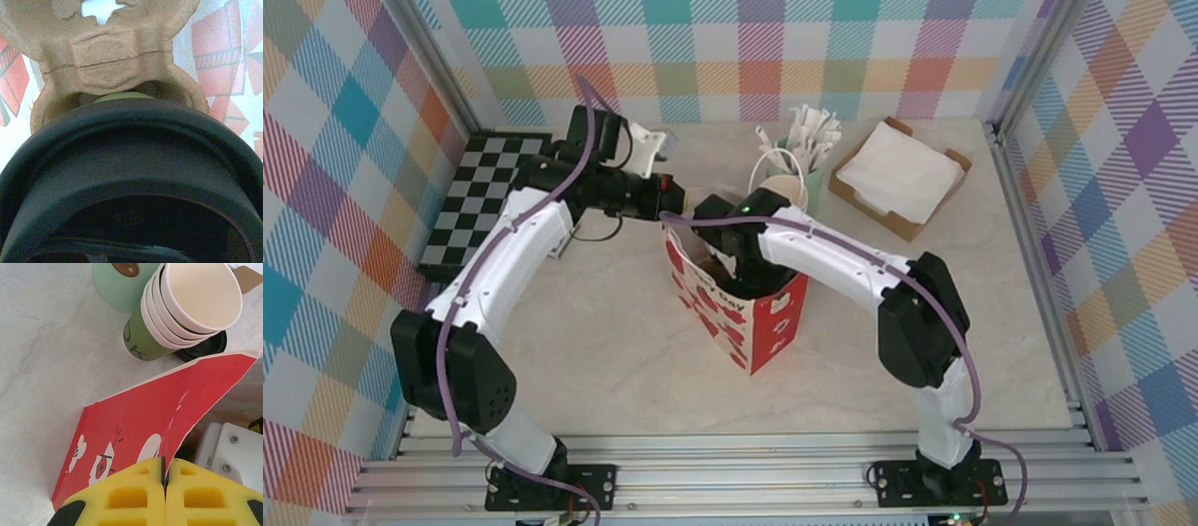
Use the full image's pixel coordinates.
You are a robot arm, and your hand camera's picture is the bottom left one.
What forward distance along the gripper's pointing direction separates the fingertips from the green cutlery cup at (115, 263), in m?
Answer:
0.256 m.
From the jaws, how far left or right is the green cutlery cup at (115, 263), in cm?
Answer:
Left by 5.6 cm.
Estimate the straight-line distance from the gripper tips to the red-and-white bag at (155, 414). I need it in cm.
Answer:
3.2 cm.
